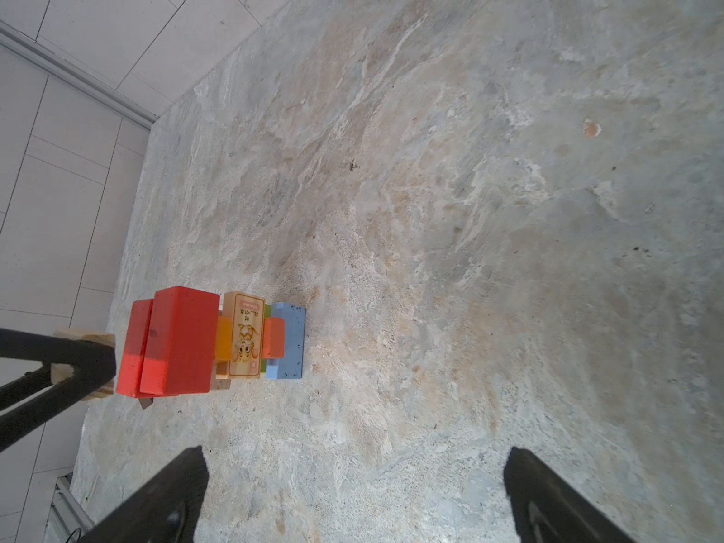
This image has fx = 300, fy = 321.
1. Point (479, 62) or point (100, 405), farther from camera? Reply in plain English.
Point (100, 405), I'd say.
2. Point (45, 103) or point (586, 194), farther from camera? Reply in plain English.
Point (45, 103), I'd say.
3. Point (472, 105) or point (630, 100), farther from camera? Reply in plain English.
Point (472, 105), I'd say.
4. Find the real distance, not the image one, between point (458, 402) and point (45, 103). Reply in plain English.
That's roughly 0.88 m.
5. How far are point (100, 405) and point (630, 100) from each other? Reply in plain English.
0.77 m
6. How far is point (586, 194) from point (479, 62)? Reply in plain English.
The distance is about 0.13 m.
7. How far away does point (458, 402) sit from the point where this was shot? Reply in plain English.
Around 0.19 m.
